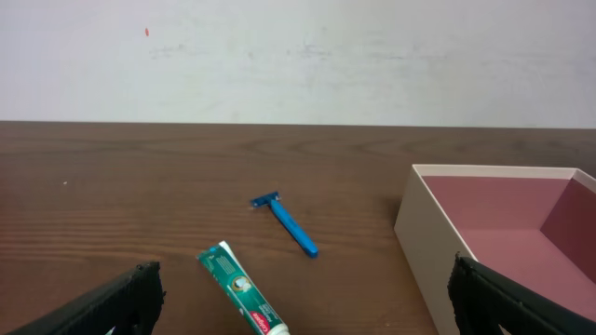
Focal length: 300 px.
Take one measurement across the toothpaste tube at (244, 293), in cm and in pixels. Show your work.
True size ≈ 2.3 cm
Opposite edges: (232, 302), (255, 286)
Size in pixels = √((255 - 232)² + (302 - 286)²) = 28 px
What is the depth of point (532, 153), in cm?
56.7
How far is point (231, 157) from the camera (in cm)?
49.7
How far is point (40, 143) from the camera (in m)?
0.504
